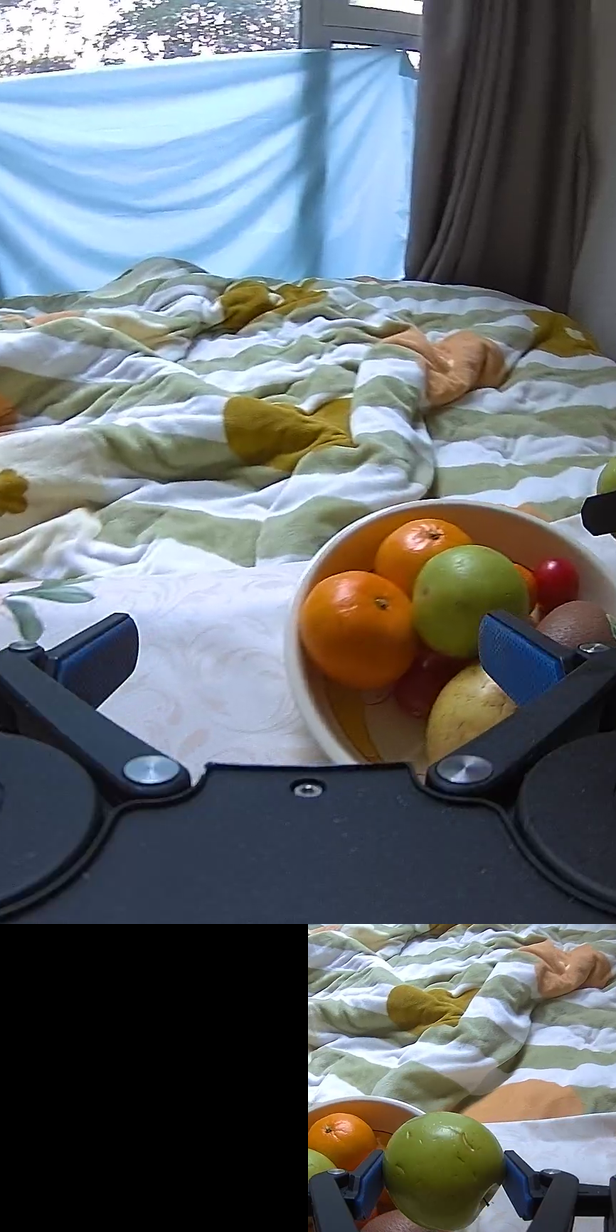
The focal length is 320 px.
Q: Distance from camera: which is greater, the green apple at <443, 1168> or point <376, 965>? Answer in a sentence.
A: My answer is point <376, 965>.
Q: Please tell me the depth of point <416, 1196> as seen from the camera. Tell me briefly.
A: 0.110 m from the camera.
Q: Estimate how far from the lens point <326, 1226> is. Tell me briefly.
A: Estimated at 0.063 m.
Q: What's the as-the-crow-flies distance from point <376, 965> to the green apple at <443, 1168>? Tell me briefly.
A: Straight line: 0.713 m.
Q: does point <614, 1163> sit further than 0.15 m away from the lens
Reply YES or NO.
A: YES
